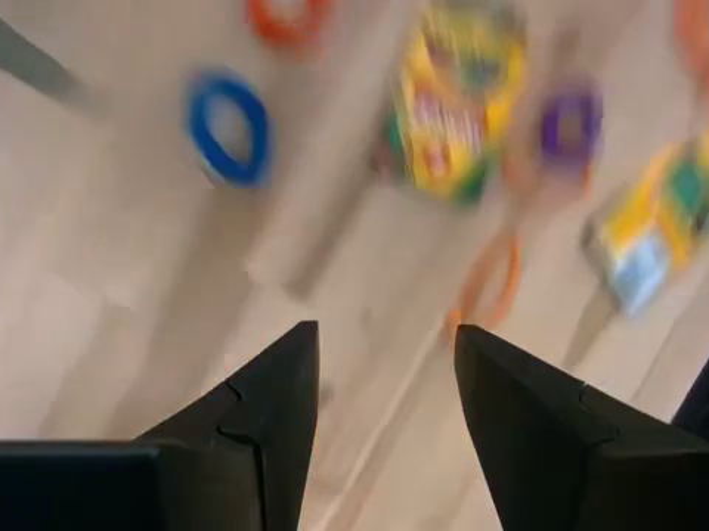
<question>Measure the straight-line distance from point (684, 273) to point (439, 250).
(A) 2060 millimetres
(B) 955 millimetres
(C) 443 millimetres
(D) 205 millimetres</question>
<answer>D</answer>
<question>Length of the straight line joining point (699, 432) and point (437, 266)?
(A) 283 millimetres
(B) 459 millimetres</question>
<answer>A</answer>
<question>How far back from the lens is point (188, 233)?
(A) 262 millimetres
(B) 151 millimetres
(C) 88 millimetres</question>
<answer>A</answer>
